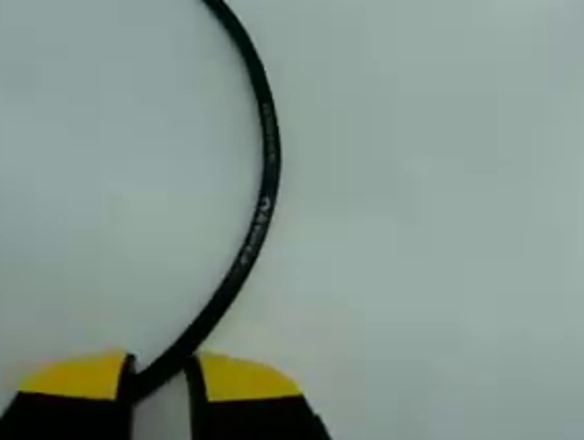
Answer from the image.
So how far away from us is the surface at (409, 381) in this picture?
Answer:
0.152 m.
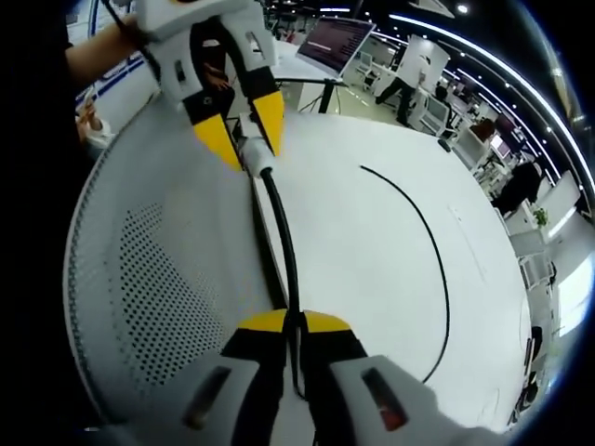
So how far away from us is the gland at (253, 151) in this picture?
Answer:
0.122 m.
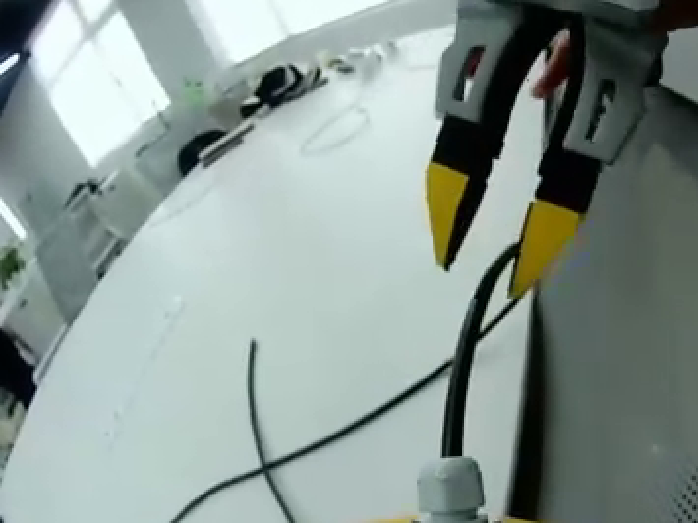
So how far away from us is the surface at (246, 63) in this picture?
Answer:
2.517 m.
